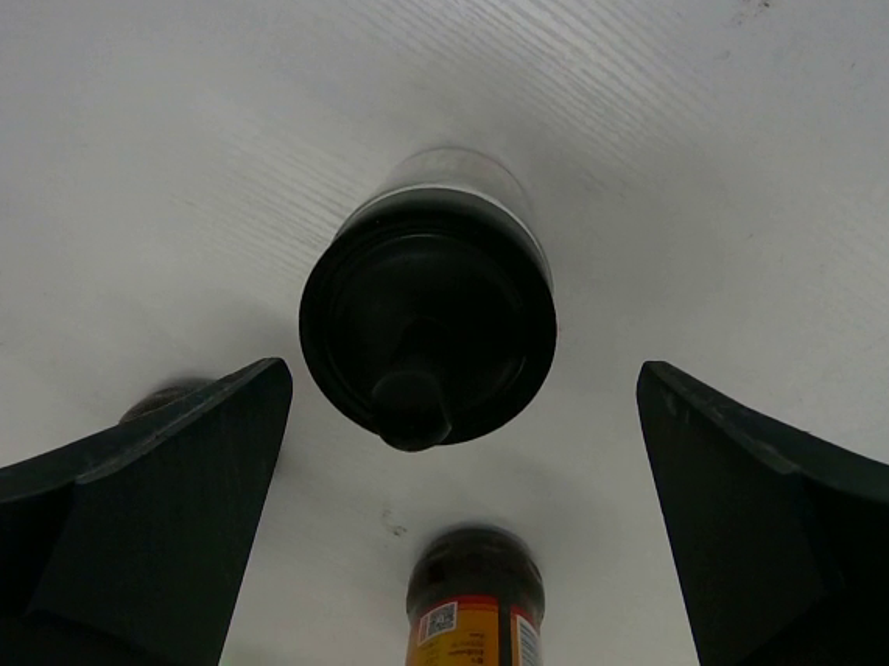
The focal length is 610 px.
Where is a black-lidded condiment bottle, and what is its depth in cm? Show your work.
Position in the image: (428, 316)
Endpoints: (350, 219), (533, 396)
Apparent span = √((533 - 350)² + (396 - 219)²) = 255 px
Actual span ≈ 6.0 cm
Distance = focal length × actual span / apparent span = 610 × 6.0 / 255 = 14.4 cm
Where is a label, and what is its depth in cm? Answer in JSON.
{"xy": [474, 604], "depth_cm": 25.3}
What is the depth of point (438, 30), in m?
0.220
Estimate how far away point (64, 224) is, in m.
0.245
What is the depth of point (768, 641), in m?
0.082
